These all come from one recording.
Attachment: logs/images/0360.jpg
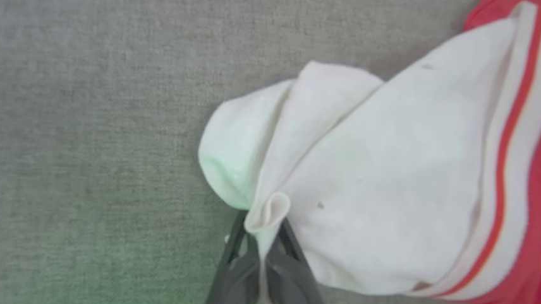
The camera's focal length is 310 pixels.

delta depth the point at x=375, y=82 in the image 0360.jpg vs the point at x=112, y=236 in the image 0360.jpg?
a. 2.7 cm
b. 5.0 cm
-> a.
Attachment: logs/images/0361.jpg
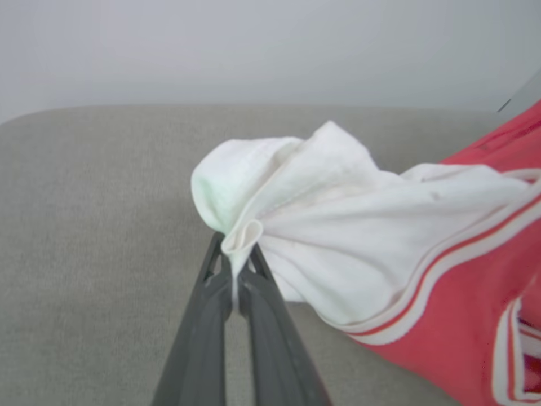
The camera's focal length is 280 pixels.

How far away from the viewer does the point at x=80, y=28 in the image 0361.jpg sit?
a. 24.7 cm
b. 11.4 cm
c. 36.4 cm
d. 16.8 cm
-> c.
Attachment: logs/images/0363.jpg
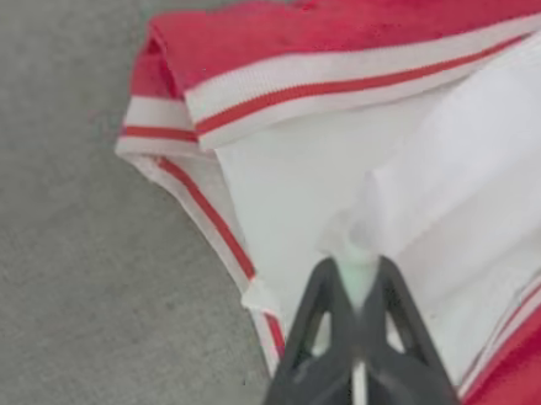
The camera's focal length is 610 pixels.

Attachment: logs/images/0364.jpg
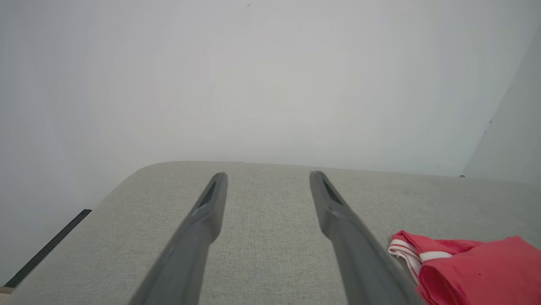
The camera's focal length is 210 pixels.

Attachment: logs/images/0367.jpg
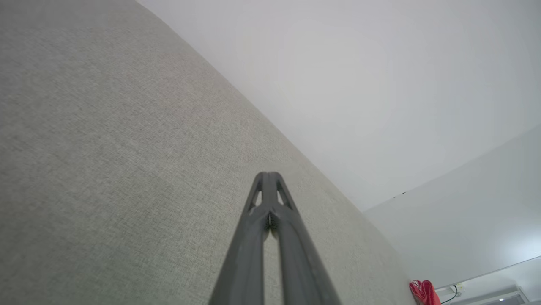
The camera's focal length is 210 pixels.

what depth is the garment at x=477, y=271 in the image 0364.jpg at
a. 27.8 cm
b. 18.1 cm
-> b.
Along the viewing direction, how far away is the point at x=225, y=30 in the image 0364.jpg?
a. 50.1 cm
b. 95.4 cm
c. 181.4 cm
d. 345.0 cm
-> a.
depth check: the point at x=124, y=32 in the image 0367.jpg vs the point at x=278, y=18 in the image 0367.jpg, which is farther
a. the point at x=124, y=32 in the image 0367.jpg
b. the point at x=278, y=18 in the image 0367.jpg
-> b.
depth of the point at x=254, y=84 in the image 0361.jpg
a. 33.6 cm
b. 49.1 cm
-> b.
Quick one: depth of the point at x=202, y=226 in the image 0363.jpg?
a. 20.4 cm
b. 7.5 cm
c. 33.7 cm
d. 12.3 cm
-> a.
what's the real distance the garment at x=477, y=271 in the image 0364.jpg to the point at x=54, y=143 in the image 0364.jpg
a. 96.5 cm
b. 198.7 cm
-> a.
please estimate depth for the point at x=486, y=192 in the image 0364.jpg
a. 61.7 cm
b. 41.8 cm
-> b.
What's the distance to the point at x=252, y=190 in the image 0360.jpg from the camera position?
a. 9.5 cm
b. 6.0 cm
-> a.
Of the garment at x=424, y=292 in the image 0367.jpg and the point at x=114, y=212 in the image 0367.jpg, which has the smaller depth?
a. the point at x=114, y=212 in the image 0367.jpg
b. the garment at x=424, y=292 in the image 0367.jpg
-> a.
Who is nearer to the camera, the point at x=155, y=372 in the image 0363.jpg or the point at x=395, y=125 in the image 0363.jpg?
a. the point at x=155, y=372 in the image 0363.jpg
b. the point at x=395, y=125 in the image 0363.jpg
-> b.
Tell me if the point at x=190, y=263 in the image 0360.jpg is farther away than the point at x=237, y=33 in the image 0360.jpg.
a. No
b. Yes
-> a.
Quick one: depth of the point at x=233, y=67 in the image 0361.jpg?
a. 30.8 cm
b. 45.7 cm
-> b.
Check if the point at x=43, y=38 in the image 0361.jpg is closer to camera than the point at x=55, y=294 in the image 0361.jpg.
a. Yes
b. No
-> b.
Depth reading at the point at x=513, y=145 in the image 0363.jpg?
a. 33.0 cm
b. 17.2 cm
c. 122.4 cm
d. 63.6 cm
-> b.
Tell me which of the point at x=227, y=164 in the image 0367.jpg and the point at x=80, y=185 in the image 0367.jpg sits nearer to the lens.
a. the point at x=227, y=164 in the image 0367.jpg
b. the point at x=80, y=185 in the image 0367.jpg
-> b.
